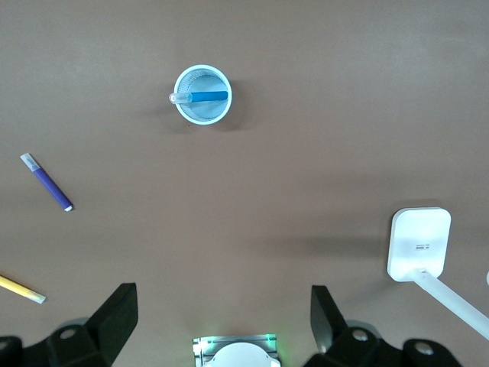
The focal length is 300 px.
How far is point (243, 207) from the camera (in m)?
0.61
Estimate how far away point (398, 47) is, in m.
0.54
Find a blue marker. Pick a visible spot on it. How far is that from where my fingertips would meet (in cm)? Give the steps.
Where the fingertips would meet: at (226, 292), depth: about 16.4 cm
Blue marker: at (29, 160), depth: about 56.5 cm
Forward = object depth - fingertip depth = 56.5 - 16.4 = 40.1 cm
Right of the fingertips: about -40.8 cm
Down from the fingertips: about -10.6 cm
Distance = sqrt(forward^2 + right^2 + down^2) = sqrt(40.1^2 + (-40.8)^2 + (-10.6)^2) = 58.2 cm
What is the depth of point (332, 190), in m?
0.61
